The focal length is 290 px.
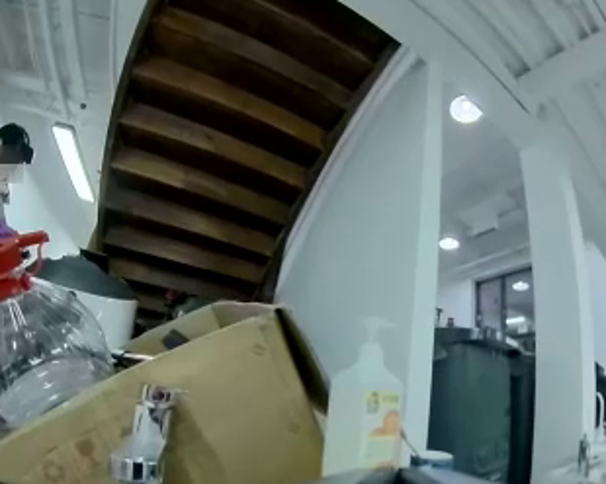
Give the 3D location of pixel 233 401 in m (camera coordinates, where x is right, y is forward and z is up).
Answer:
(-0.103, 0.365, -0.206)

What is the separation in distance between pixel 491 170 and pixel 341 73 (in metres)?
4.171

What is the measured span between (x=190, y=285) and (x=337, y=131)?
1.563m

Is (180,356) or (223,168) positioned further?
(223,168)

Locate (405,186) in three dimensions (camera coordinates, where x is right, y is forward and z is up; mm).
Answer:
(399, 1159, 237)

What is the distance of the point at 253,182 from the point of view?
205.3cm

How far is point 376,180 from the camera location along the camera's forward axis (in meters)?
1.438

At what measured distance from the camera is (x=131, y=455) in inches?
8.28

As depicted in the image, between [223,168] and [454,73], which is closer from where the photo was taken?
[454,73]

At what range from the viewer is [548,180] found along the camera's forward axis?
4.564 feet

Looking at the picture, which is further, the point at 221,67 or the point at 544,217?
the point at 221,67

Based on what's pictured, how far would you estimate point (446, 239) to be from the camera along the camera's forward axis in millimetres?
6603

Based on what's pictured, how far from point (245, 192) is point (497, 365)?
1.810m

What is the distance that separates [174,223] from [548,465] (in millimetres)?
2554

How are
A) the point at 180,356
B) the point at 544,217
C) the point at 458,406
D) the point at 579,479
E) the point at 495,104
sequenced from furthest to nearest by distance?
the point at 495,104
the point at 544,217
the point at 458,406
the point at 579,479
the point at 180,356

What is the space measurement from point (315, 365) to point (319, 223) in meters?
1.652

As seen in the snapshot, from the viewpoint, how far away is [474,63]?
1341 millimetres

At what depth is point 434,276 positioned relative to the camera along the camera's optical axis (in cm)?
92.2

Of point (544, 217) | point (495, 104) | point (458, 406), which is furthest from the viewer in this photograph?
point (495, 104)

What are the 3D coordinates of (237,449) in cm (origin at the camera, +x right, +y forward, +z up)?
(-10.6, 34.7, -27.5)

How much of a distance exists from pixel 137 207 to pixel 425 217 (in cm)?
181.7

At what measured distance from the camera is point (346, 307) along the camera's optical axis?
1245 mm

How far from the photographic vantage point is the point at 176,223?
205.1cm
